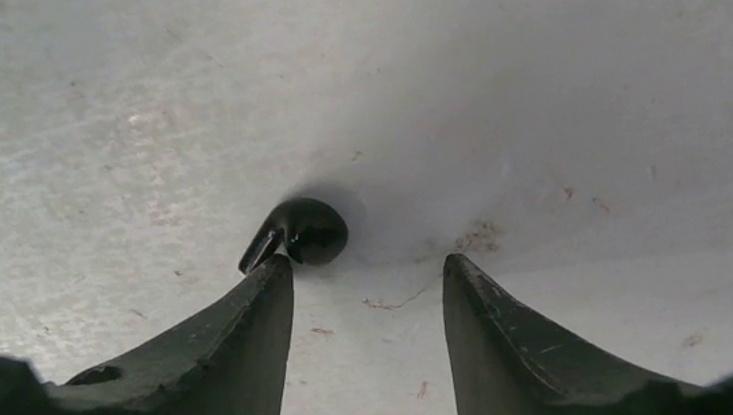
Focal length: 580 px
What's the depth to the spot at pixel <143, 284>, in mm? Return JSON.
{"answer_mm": 158}
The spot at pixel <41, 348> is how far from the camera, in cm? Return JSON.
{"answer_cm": 17}
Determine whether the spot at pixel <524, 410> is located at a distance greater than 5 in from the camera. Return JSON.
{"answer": false}
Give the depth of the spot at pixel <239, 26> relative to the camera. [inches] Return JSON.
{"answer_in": 5}
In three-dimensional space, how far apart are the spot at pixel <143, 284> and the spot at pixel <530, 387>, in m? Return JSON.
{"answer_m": 0.12}
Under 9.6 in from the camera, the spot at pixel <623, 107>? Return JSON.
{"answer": true}
